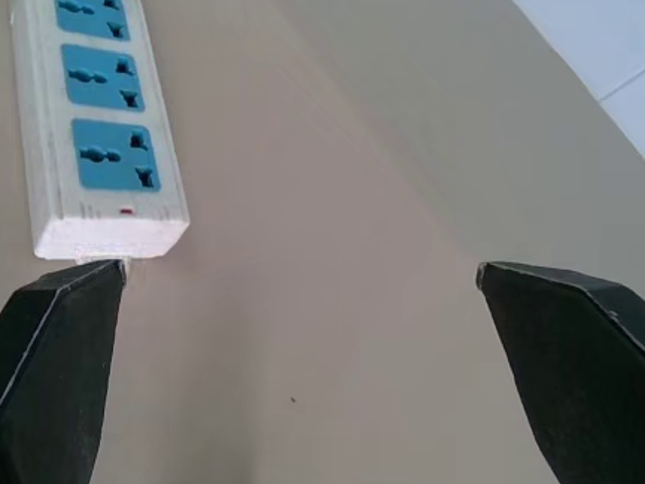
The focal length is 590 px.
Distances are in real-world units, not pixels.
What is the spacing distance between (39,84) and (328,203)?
6.92 inches

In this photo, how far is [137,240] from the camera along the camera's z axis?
0.773 ft

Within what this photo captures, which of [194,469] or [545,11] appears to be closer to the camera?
[194,469]

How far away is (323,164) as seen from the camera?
364 millimetres

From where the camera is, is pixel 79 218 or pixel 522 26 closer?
pixel 79 218

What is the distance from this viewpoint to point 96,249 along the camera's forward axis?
229 mm

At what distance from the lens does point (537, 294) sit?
0.089 metres

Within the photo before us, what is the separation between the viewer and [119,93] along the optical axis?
0.820ft

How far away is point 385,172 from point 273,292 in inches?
5.72

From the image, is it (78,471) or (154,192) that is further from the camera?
(154,192)

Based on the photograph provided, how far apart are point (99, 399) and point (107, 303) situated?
1.5cm

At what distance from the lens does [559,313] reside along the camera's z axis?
0.275ft

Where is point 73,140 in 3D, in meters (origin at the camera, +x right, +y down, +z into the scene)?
(-0.099, -0.040, 0.223)

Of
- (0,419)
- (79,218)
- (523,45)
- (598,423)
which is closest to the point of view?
(0,419)

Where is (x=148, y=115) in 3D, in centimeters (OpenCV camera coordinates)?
(-7.7, -5.6, 25.3)

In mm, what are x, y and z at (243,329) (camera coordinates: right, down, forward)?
(-36, 40, 269)

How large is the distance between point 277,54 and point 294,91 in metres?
0.030

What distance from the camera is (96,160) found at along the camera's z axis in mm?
233

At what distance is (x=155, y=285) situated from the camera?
9.87 inches

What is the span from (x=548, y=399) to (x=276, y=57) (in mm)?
335

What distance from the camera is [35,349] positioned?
0.208 ft

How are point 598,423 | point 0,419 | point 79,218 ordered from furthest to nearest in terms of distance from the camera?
1. point 79,218
2. point 598,423
3. point 0,419

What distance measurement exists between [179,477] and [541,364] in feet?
0.571
